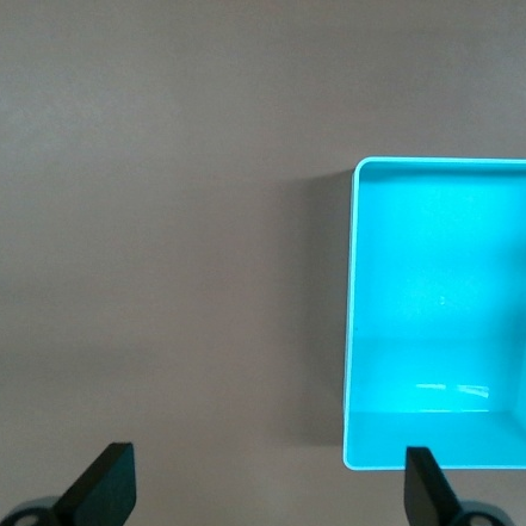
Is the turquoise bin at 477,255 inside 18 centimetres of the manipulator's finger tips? nope
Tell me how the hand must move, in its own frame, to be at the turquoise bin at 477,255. 21.2 centimetres right, then 5.4 centimetres up, then 37.1 centimetres forward
